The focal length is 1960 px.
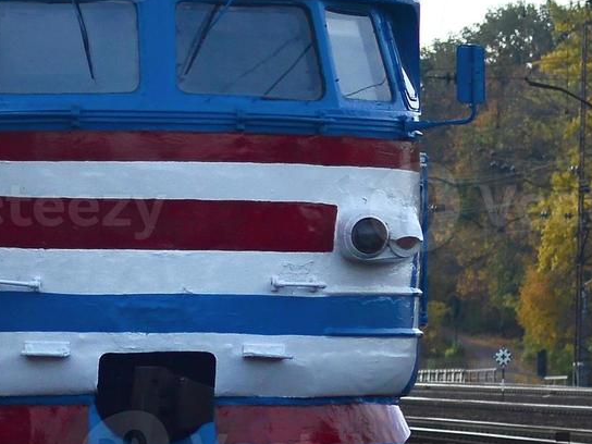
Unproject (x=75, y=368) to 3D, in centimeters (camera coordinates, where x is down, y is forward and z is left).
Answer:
(60, 804, 91)

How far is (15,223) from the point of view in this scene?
26.5ft

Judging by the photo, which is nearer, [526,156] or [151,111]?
[151,111]

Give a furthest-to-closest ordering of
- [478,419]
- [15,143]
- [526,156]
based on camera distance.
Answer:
[526,156] → [478,419] → [15,143]

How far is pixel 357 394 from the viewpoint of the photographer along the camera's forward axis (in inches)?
338

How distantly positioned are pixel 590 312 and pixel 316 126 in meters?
45.6

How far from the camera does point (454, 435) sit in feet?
73.3

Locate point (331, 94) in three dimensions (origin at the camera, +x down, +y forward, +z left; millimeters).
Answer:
(-562, 8632, -155)

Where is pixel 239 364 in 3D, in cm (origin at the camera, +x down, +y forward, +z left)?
(60, 823, 24)

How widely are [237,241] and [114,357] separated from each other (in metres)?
0.71

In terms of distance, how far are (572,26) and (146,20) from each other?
125 feet

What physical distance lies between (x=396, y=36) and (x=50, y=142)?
188 centimetres

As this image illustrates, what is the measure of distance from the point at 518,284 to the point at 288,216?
58.1 metres

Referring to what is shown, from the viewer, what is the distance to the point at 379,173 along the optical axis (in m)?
8.71

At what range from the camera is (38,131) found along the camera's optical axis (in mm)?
8127

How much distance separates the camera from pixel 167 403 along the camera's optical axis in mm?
8172

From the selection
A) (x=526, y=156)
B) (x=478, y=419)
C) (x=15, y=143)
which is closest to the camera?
(x=15, y=143)

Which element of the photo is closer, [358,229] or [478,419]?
[358,229]

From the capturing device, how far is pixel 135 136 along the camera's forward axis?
8.22 meters

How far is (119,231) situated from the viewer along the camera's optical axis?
8139 millimetres

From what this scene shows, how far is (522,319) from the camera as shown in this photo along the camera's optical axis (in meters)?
57.3

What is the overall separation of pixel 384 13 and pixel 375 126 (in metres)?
0.65

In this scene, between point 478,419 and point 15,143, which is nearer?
point 15,143
